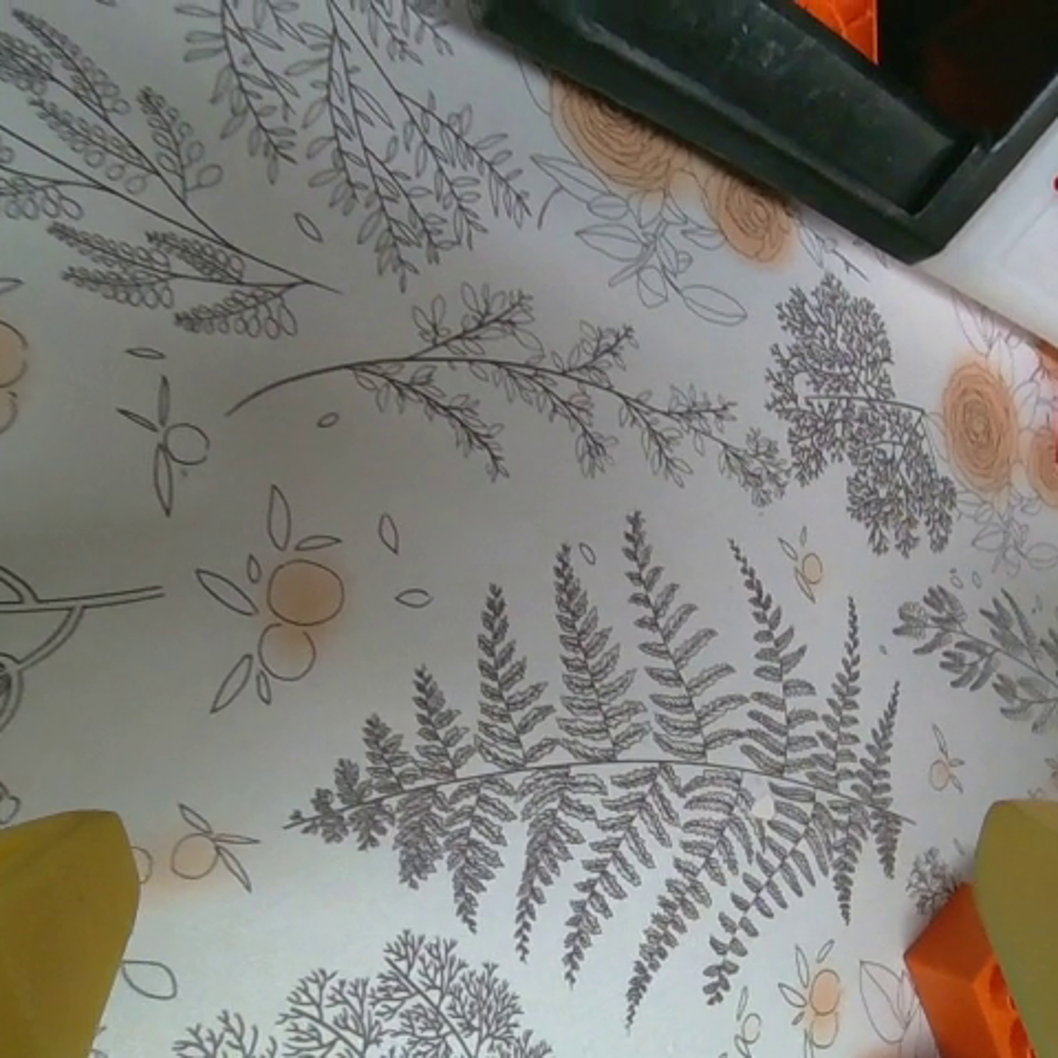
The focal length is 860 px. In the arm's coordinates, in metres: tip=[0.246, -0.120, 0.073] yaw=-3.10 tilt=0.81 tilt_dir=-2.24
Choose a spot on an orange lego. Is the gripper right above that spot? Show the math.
Orange lego: pixel (953, 964)
Where the gripper would land: (350, 778)
Gap right in the picture ≈ 0.154 m
Gap up in the picture ≈ -0.059 m
Picture right, in the arm's axes = (cos(yaw), sin(yaw)) = (cos(-3.10), sin(-3.10)) = (-0.999, -0.042)
Picture up, in the arm's axes = (-sin(yaw), cos(yaw)) = (0.042, -0.999)
Move = gap right · picture right + gap up · picture up = 0.154 · (-0.999, -0.042) + (-0.059) · (0.042, -0.999) = (-0.156, 0.052) m
Goal = tip + move = (0.246, -0.120) + (-0.156, 0.052) = (0.090, -0.068) m
Distance to move = √((-0.156)² + 0.052²) = 0.164 m
Lined up (within 0.02 m)? 0.164 ≥ 0.02, so no
